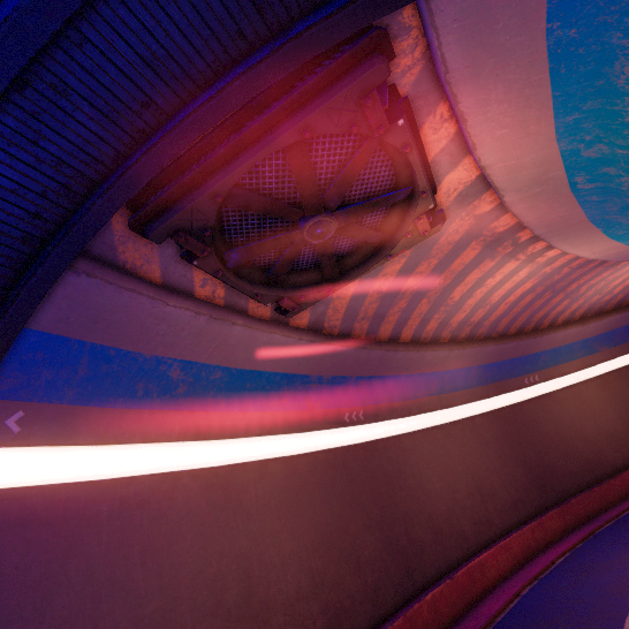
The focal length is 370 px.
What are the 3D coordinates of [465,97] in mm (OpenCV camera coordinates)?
(2934, -4173, 7035)

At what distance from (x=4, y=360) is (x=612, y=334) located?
36334 mm

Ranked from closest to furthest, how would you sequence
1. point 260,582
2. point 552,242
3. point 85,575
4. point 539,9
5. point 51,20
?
1. point 51,20
2. point 539,9
3. point 85,575
4. point 260,582
5. point 552,242

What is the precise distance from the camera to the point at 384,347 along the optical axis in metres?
17.6

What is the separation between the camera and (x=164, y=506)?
32.9ft

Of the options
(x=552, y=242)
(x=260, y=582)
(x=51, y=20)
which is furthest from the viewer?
(x=552, y=242)

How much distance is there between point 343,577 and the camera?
12.9 metres

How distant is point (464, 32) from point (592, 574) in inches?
730

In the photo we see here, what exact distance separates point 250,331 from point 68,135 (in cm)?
702

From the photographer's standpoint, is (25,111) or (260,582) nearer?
(25,111)

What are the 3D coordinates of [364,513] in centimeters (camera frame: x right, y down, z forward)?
(214, 835, 1518)

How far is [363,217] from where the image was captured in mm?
9884

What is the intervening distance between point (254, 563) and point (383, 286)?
1026 cm

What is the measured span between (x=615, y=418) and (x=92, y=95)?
34342mm

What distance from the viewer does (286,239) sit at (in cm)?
908

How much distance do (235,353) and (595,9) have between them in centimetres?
1119

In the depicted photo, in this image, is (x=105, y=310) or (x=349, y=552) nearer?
(x=105, y=310)

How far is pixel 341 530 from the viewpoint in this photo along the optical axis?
14006 mm

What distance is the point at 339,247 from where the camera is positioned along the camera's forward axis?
10.7m

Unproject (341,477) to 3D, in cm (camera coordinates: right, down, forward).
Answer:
(119, 697, 1552)

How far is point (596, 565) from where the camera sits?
14243 millimetres

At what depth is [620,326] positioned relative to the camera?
2797 centimetres
